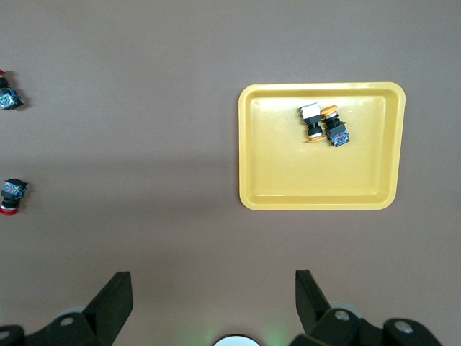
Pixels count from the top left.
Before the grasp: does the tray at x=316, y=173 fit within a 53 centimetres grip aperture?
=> yes
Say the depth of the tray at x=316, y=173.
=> 24.2 inches
